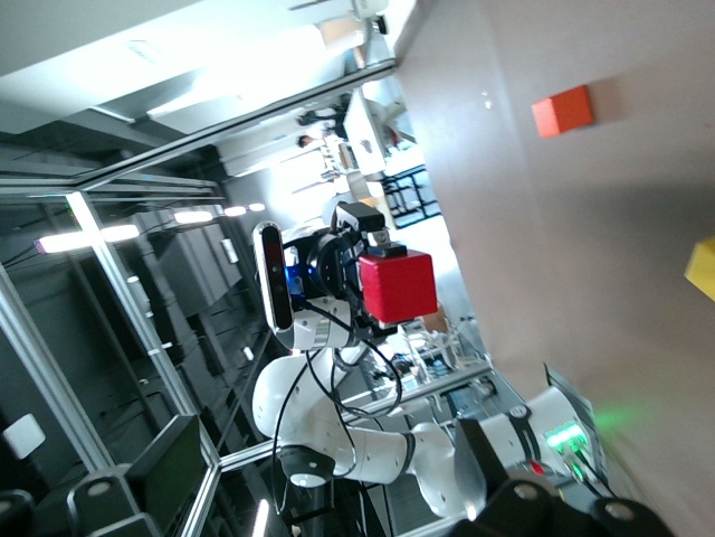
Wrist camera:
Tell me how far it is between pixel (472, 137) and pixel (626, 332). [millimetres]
~559 mm
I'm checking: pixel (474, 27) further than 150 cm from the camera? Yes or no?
no
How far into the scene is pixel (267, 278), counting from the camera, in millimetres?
403 mm, roughly.
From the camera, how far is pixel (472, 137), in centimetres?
101.8 cm, roughly.
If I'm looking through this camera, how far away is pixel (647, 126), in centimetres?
Looks like 47.9 cm.
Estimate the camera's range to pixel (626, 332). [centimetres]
The camera is 67.3 cm from pixel (626, 332).
